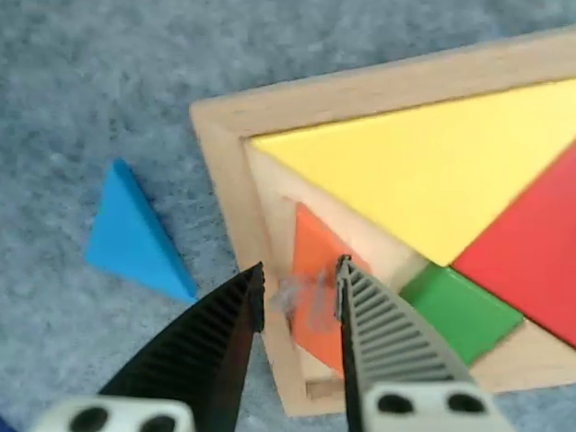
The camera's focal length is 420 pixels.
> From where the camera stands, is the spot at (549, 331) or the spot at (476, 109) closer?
Going with the spot at (476, 109).
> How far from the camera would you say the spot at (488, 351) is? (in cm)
It's 14.4 cm away.
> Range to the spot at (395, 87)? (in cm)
It's 10.1 cm away.
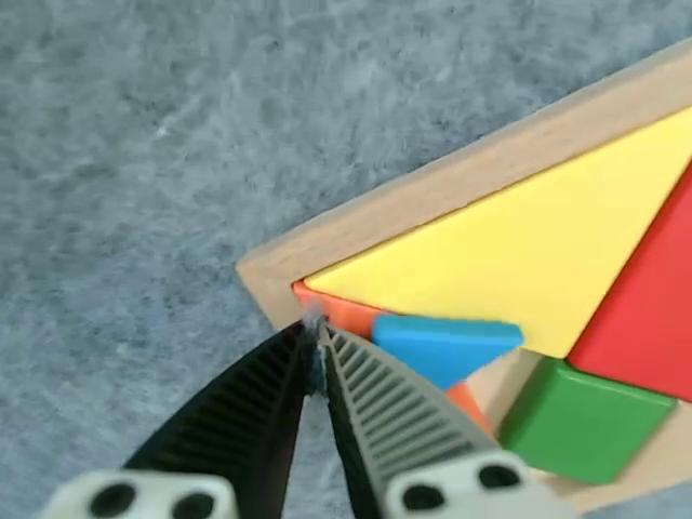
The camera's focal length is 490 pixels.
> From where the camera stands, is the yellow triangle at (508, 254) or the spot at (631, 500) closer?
Going with the yellow triangle at (508, 254).
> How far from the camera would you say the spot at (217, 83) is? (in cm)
It's 10.6 cm away.
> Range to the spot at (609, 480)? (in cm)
It's 14.4 cm away.
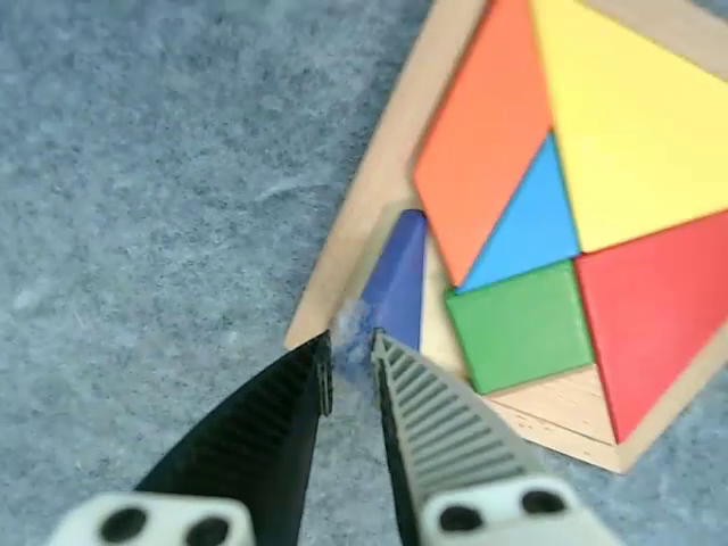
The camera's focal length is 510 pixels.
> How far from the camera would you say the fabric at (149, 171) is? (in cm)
It's 13.3 cm away.
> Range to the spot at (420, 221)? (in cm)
It's 12.9 cm away.
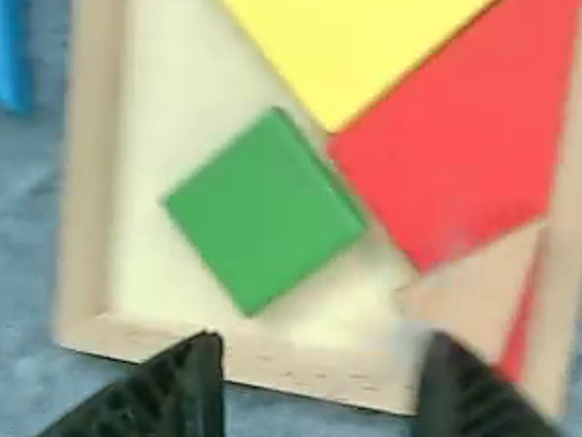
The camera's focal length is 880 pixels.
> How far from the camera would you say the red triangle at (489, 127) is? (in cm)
It's 18.3 cm away.
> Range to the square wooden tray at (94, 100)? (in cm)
It's 20.7 cm away.
